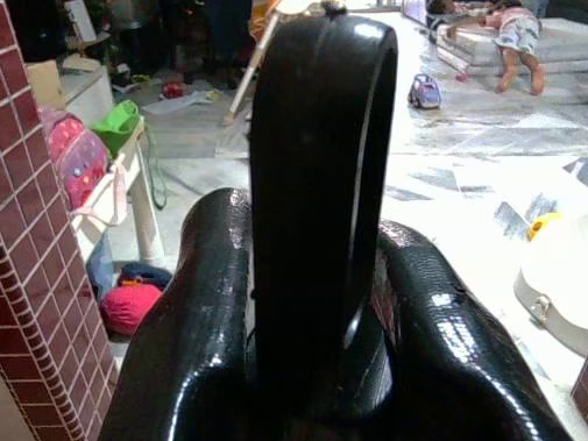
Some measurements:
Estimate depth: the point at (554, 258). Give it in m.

1.178 metres

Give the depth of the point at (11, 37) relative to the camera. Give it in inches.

21.6 inches

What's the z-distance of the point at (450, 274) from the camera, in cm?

7.2 centimetres

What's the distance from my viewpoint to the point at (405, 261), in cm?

7.3 centimetres

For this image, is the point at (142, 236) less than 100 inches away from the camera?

yes

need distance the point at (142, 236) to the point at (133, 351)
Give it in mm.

1248 millimetres

